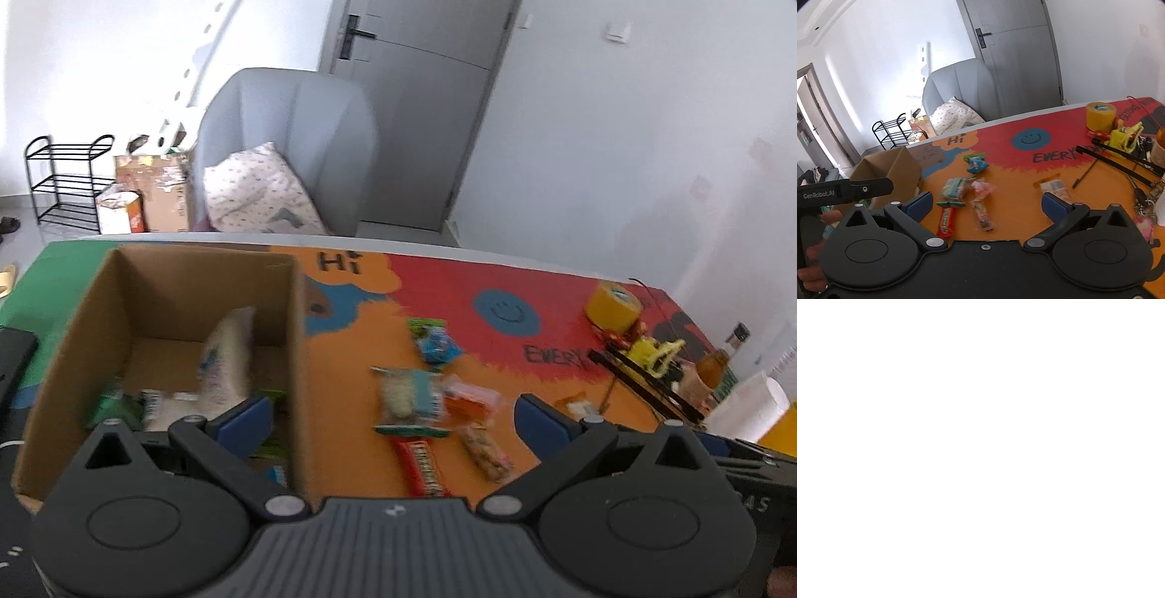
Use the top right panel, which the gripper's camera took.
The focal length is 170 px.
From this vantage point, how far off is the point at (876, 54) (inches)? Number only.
62.0
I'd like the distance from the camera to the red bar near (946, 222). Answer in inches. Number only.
10.2
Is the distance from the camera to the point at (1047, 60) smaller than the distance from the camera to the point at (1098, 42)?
no
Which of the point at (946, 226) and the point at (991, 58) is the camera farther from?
point at (991, 58)
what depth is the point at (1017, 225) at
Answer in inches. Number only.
9.6
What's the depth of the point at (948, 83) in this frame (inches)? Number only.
39.5
